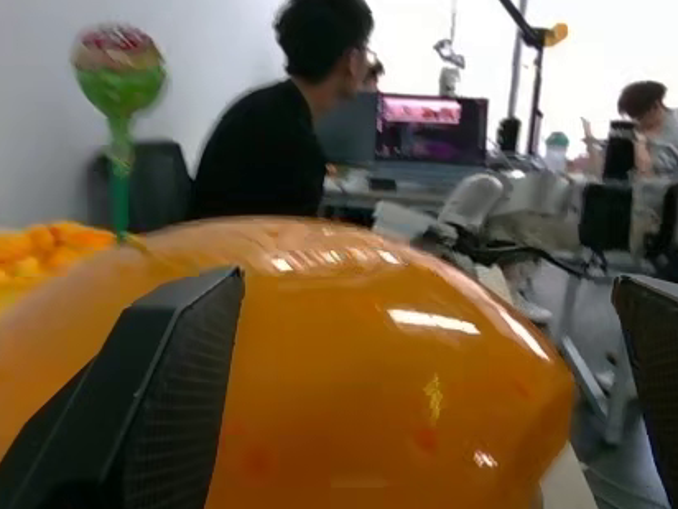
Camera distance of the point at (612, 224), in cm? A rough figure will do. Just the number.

43

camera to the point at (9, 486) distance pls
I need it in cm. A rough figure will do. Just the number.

6

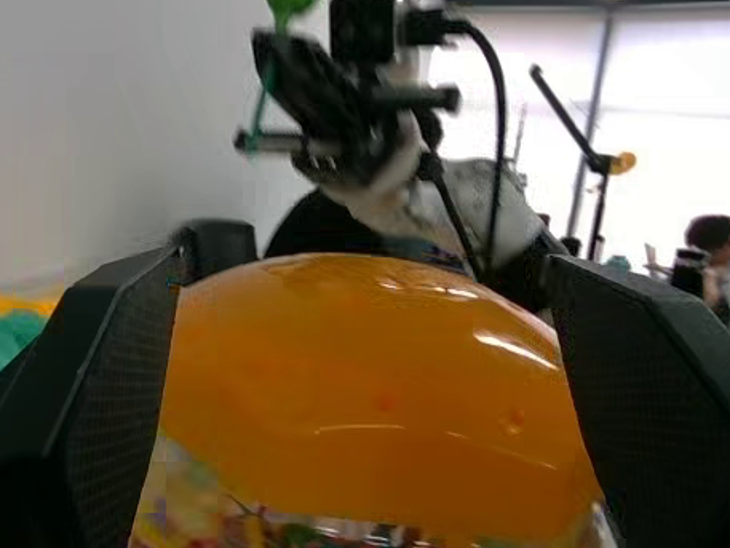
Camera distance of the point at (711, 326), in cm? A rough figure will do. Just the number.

7

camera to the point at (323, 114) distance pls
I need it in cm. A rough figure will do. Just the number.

31

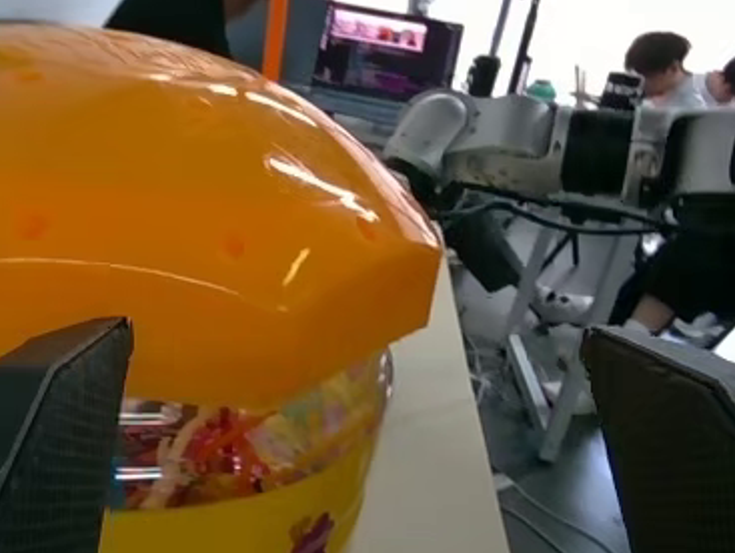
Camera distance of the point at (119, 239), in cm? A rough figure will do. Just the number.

11

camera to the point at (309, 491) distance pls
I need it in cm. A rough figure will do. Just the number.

14

